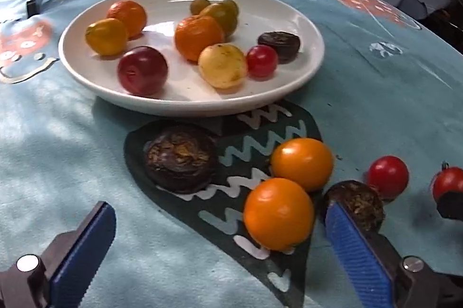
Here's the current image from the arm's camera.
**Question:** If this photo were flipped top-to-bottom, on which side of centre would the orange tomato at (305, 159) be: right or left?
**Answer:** right

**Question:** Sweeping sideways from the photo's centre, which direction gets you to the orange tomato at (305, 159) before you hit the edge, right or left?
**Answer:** right

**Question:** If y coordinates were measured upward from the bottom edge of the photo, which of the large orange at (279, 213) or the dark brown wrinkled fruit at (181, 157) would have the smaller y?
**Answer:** the large orange

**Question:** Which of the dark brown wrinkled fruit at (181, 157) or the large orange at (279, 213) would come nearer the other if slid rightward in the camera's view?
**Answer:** the dark brown wrinkled fruit

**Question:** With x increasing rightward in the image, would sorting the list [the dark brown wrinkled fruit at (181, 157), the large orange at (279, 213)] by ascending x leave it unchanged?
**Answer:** yes

